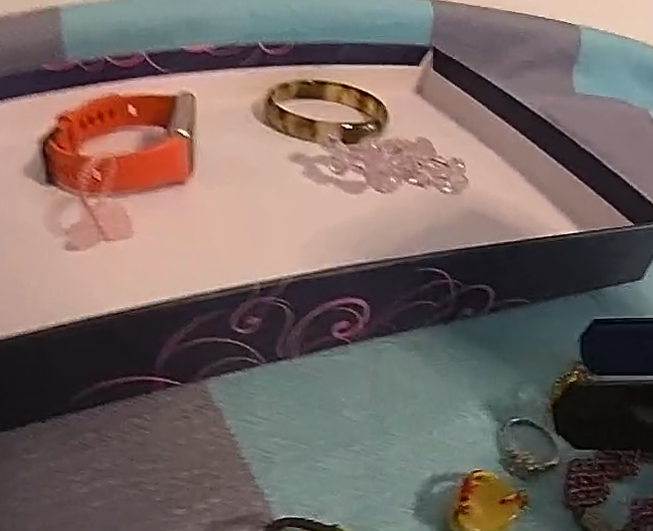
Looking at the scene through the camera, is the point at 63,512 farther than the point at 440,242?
No

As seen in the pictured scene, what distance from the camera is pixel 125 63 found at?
277mm

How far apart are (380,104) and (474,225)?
0.097 m

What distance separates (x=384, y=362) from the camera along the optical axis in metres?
0.178

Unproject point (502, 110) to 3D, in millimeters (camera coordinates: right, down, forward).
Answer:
(92, -85, 308)

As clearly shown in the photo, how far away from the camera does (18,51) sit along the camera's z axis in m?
0.299

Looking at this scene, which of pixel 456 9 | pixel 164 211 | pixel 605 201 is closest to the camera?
pixel 164 211

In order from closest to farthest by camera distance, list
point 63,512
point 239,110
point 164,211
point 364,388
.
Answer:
point 63,512, point 364,388, point 164,211, point 239,110

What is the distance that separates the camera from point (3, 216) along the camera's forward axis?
0.207 m

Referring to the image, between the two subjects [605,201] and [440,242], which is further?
[605,201]

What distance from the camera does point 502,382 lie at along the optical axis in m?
0.179

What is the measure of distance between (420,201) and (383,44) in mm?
130

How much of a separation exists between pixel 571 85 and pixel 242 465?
19.62 inches

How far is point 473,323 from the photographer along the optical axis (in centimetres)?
19.8

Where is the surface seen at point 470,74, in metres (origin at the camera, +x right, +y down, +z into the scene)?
(0.080, -0.109, 0.326)

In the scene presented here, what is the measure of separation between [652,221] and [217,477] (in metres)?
0.203

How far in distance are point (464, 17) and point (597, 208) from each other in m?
0.241

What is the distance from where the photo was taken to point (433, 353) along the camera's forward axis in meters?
0.184

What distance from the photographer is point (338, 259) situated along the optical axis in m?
0.212

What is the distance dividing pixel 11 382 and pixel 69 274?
62 millimetres

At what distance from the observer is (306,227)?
0.737 feet

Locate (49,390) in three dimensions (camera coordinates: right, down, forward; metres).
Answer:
(-0.068, 0.028, 0.136)

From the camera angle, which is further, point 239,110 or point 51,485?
point 239,110
